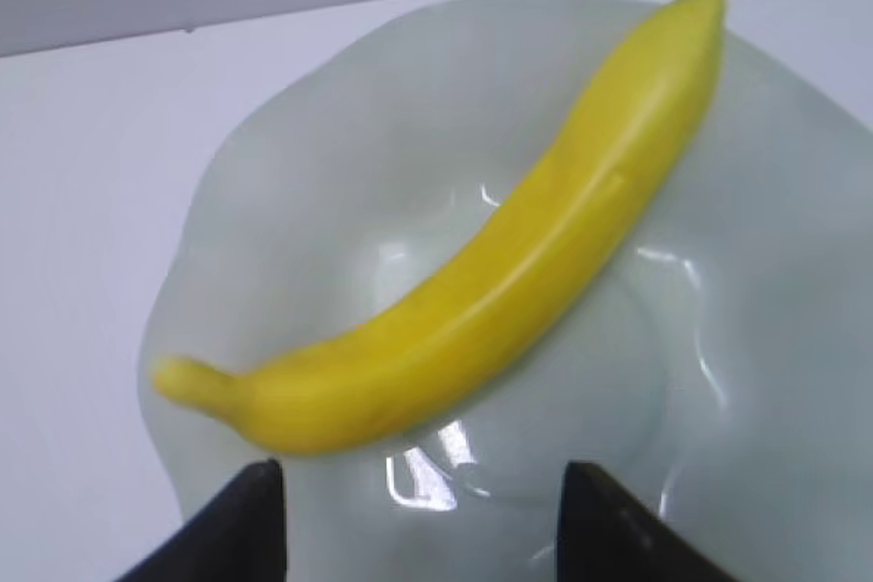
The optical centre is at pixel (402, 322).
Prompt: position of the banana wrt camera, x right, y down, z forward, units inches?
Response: (-0.6, 0.8, 8.4)

